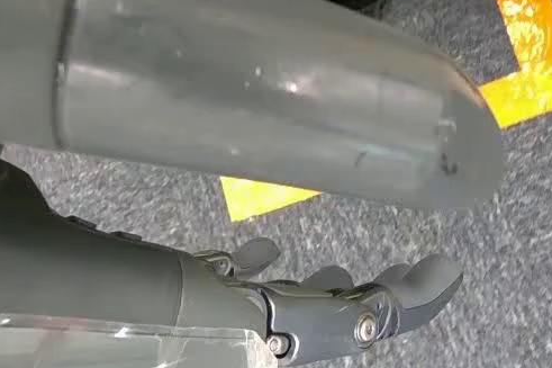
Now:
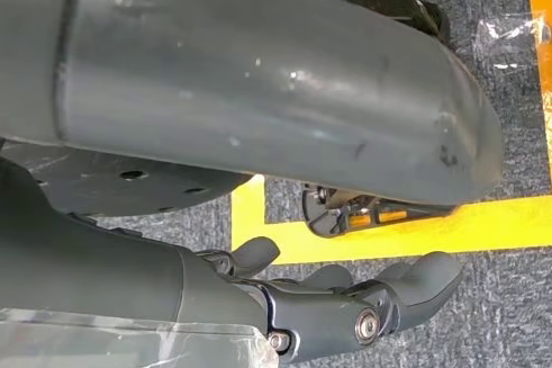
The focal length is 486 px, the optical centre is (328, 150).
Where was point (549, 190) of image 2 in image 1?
[516, 67]
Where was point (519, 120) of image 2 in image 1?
[475, 9]
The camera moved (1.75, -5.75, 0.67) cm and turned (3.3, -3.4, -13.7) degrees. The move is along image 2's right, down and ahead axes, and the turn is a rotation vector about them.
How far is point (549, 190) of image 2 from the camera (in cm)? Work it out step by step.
Same point in image 1: (516, 67)
Lens distortion: small
Without the rotation = (516, 67) rotated by (-3.3, 3.4, 13.7) degrees = (560, 145)
Shift in y = 145 − 190 = -45 px
Pixels from centre = 145 − 150 = -5 px
Depth = (focal length × move down − pixels from centre × move ahead) ÷ shift = (486 × (-5.75) − (-5) × 0.67) ÷ (-45) = (-2794.5 − (-3.35)) ÷ (-45) = -2791.15 ÷ (-45) = 62.0 cm
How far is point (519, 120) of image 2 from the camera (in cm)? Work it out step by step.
Same point in image 1: (475, 9)
Lens distortion: small
Without the rotation = (475, 9) rotated by (-3.3, 3.4, 13.7) degrees = (531, 78)
Shift in y = 78 − 120 = -42 px
Pixels from centre = 78 − 150 = -72 px
Depth = (focal length × move down − pixels from centre × move ahead) ÷ shift = (486 × (-5.75) − (-72) × 0.67) ÷ (-42) = (-2794.5 − (-48.24)) ÷ (-42) = -2746.26 ÷ (-42) = 65.4 cm
